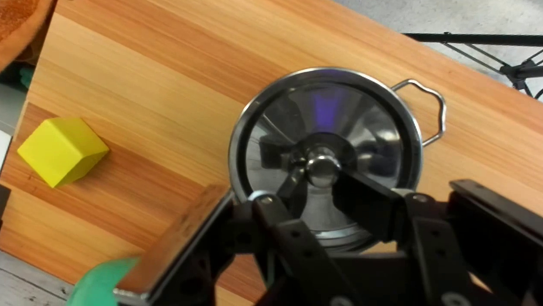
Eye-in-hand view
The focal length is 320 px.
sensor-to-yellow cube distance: 184 mm
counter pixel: (148,96)
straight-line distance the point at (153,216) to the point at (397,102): 175 mm
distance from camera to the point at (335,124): 174 mm
